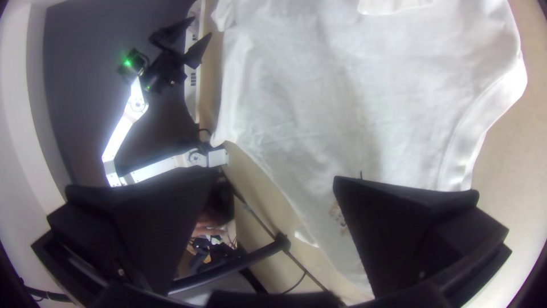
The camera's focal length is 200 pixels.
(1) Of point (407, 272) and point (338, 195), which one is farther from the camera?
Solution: point (338, 195)
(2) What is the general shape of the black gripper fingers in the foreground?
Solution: Wedge-like and angular
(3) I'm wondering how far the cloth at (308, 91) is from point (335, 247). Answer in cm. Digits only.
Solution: 21.2
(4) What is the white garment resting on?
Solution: The white garment is resting on a light tan tabletop.
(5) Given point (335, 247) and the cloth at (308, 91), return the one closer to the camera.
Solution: point (335, 247)
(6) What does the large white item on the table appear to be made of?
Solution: Fabric
